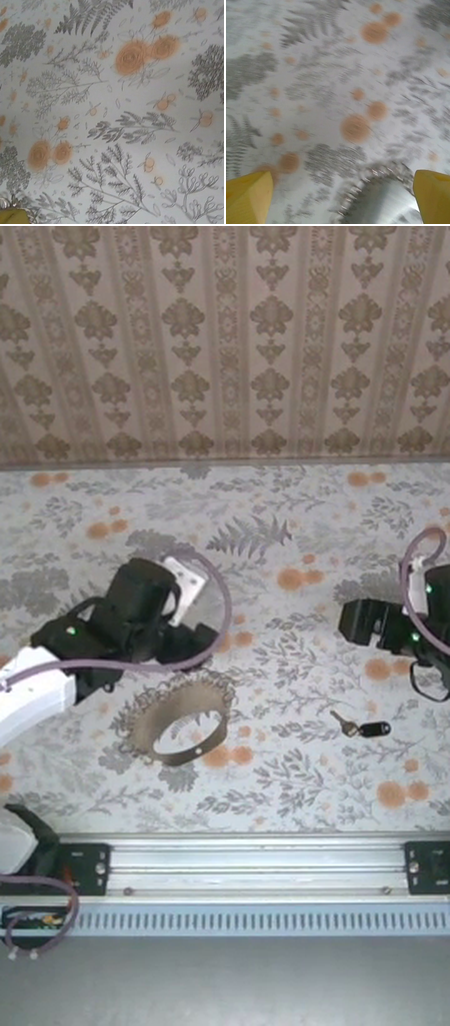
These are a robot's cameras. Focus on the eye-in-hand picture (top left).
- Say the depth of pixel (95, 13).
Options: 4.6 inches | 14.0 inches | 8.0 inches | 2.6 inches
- 14.0 inches
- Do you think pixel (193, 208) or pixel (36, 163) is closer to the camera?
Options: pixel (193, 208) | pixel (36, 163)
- pixel (193, 208)
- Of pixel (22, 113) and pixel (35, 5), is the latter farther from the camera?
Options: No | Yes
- Yes
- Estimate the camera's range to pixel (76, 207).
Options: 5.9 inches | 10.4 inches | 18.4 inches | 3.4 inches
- 10.4 inches
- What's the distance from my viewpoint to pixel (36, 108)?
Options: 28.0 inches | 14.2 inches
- 14.2 inches
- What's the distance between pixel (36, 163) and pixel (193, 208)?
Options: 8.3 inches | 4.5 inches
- 8.3 inches
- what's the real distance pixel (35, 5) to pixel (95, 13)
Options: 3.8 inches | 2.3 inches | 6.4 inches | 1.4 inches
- 6.4 inches
